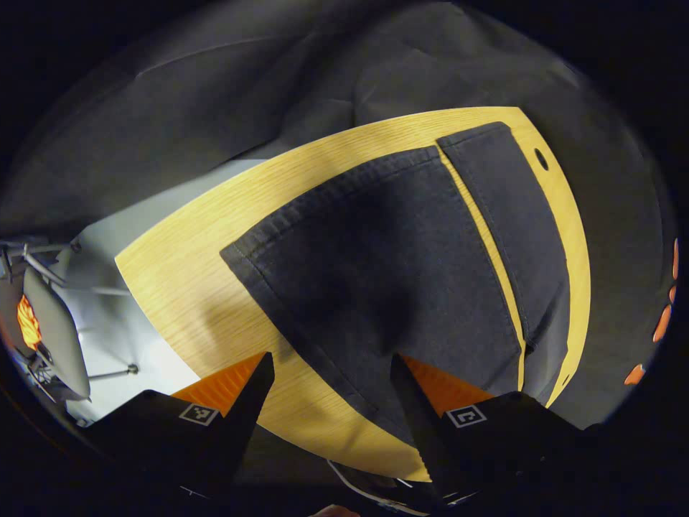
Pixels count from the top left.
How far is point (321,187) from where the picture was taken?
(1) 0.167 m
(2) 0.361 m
1
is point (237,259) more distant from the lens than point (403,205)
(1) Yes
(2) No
2
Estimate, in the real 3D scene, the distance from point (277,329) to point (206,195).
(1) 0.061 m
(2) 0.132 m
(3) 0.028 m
2
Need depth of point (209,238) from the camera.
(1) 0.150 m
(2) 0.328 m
1
